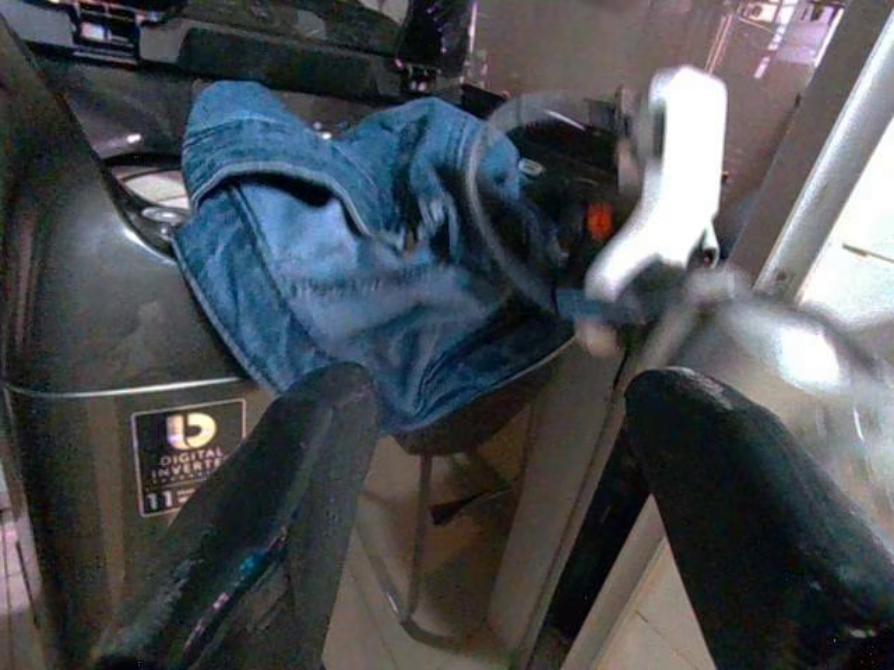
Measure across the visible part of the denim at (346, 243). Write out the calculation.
Physical span ≈ 13.5 cm
Edges: (203, 306), (459, 194)
Apparent span = √((459 − 203)² + (306 − 194)²) = 279 px
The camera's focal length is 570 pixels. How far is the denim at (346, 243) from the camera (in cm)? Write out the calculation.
Depth = focal length × physical span ÷ apparent span = 570 × 13.5 ÷ 279 = 27.6 cm
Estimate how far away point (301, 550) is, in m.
0.07
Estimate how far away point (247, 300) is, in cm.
23.8
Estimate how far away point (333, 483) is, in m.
0.08
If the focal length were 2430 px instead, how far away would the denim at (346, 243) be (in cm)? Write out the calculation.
Depth = focal length × physical span ÷ apparent span = 2430 × 13.5 ÷ 279 = 117.6 cm
